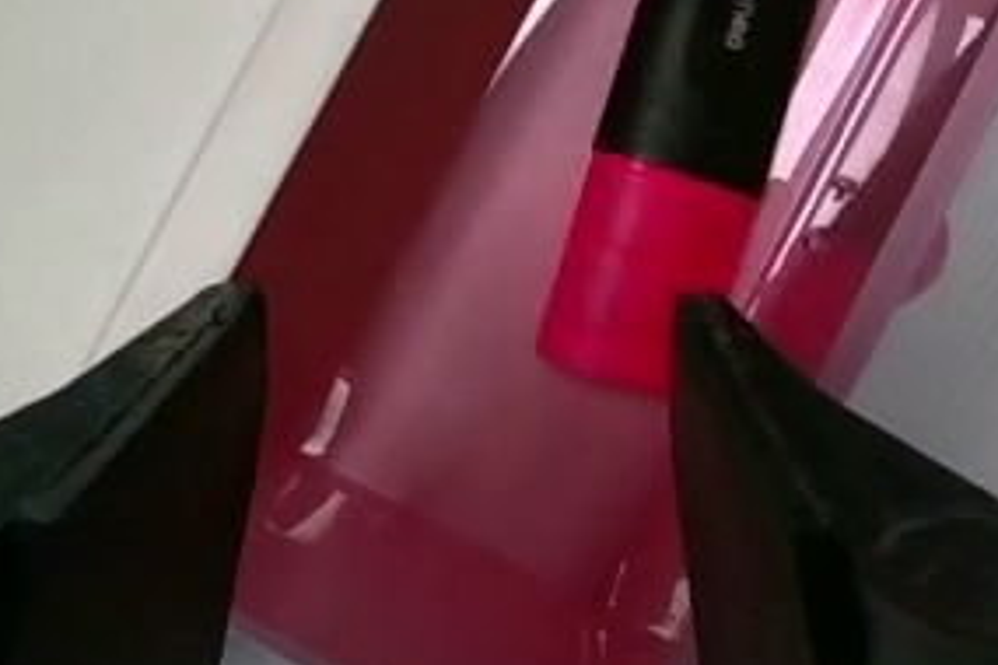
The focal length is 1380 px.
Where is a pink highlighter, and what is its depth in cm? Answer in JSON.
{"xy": [726, 5], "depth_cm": 20.6}
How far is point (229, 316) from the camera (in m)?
0.14
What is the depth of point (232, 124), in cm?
15.0
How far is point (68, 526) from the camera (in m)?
0.09
